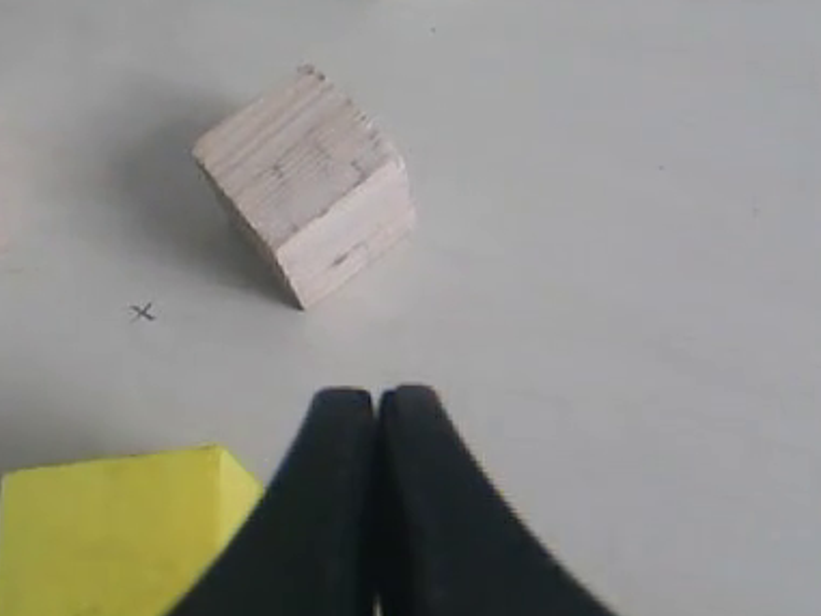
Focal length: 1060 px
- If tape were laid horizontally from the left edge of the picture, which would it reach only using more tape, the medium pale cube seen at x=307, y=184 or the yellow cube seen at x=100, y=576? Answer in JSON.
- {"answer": "the medium pale cube"}
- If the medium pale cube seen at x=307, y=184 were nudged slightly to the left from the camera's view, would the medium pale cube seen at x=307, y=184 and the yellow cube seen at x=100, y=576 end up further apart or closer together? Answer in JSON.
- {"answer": "closer together"}
